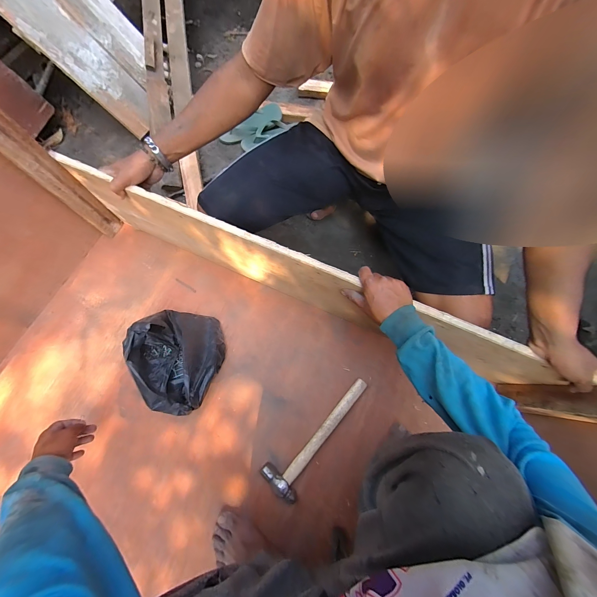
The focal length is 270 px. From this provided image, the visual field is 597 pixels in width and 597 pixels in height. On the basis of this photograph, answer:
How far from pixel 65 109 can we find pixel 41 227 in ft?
2.528

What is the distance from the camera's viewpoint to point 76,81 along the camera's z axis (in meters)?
0.853

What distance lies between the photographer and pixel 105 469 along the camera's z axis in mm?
597

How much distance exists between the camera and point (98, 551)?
0.998ft

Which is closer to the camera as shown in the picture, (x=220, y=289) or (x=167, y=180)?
(x=220, y=289)

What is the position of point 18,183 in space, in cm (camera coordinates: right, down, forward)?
(-57.5, -23.6, 54.9)

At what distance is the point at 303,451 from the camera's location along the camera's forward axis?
24.61 inches

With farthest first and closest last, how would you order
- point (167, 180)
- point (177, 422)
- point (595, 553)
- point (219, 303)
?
1. point (167, 180)
2. point (219, 303)
3. point (177, 422)
4. point (595, 553)

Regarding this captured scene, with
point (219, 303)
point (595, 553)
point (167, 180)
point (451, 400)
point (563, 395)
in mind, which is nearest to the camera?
point (595, 553)

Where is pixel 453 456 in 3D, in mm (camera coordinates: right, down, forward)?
(156, 159, 268)

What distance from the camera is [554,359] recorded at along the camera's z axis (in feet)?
1.532

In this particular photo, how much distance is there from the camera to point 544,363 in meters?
0.487

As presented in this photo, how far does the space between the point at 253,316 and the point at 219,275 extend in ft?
0.526

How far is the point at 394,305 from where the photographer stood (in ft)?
1.540

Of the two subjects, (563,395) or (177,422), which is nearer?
(563,395)

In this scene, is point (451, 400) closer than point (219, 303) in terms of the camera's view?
Yes

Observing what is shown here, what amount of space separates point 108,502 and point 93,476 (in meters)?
0.066

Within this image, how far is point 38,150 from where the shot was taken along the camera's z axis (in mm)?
549

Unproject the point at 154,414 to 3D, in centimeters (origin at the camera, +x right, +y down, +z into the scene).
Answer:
(-34.9, 28.0, 64.6)

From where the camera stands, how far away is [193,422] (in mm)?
640

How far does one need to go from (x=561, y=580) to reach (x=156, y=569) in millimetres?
684

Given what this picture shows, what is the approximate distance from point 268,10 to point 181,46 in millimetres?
762

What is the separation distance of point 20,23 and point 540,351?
59.59 inches
